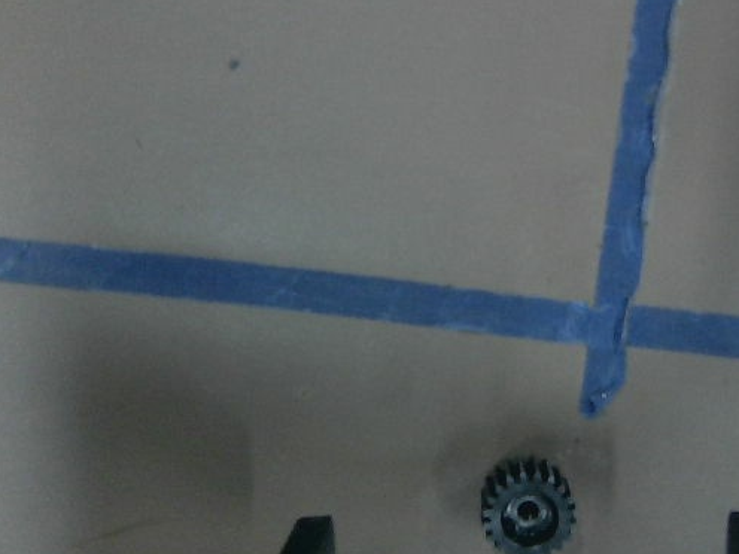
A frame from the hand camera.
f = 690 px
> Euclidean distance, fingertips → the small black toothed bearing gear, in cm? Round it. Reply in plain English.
Distance from the fingertips to the small black toothed bearing gear: 1 cm.
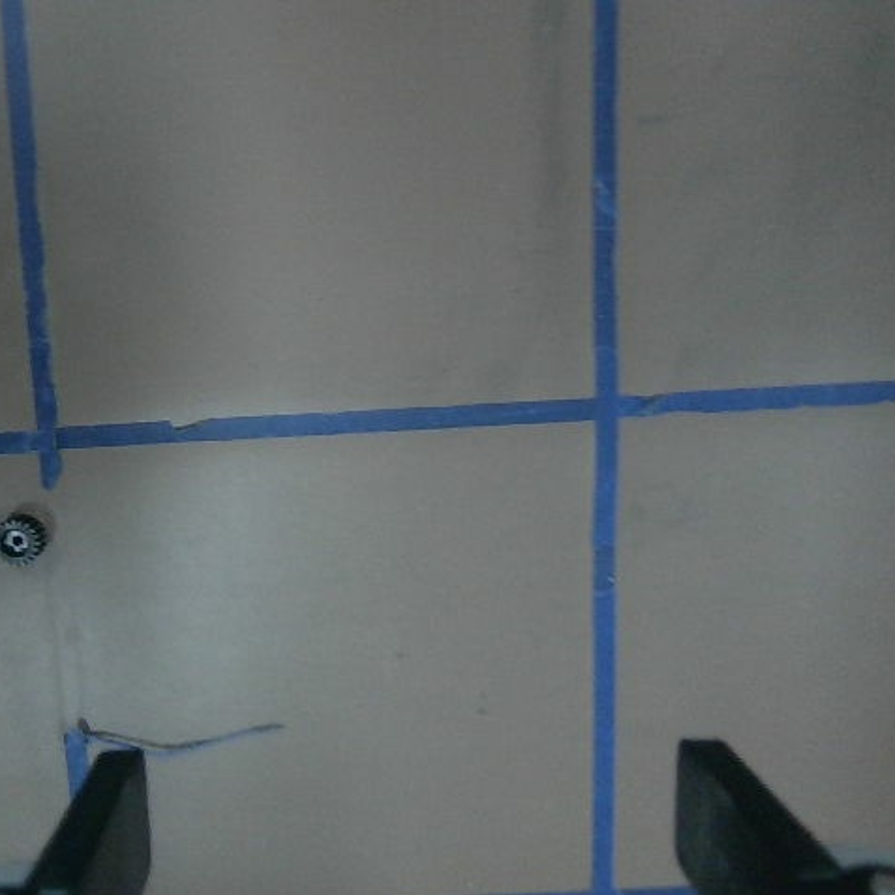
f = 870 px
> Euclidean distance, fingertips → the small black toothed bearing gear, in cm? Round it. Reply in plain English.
Distance from the fingertips to the small black toothed bearing gear: 28 cm.
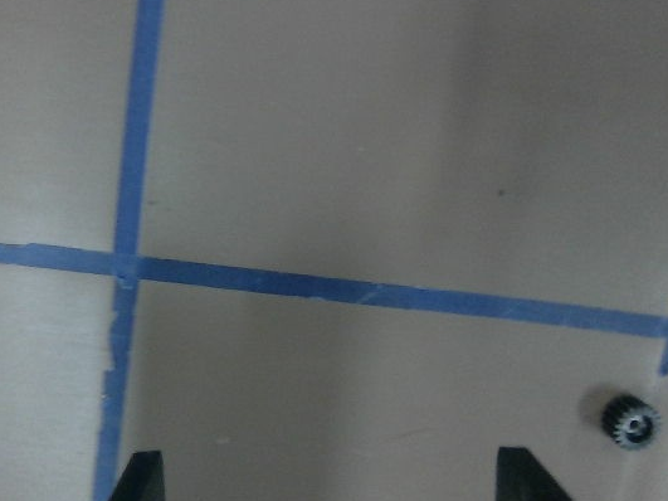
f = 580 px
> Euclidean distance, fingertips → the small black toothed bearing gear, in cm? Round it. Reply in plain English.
Distance from the fingertips to the small black toothed bearing gear: 18 cm.
